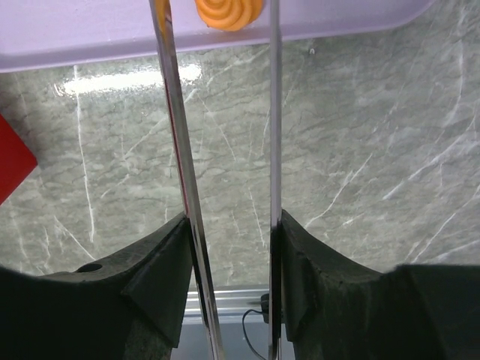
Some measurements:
Which way should someone move the lilac tray near column 43, row 33 so it appears centred left-to-right in the photo, with the camera unchanged?
1: right
2: left
=> 1
In the wrist camera's frame, what's the left/right, up/down and forward/back translation from the orange swirl cookie near column 227, row 15 to the lilac tray near column 43, row 33?
1: 11.8 centimeters right / 0.0 centimeters down / 1.9 centimeters forward
2: 11.8 centimeters left / 0.0 centimeters down / 1.9 centimeters forward
=> 2
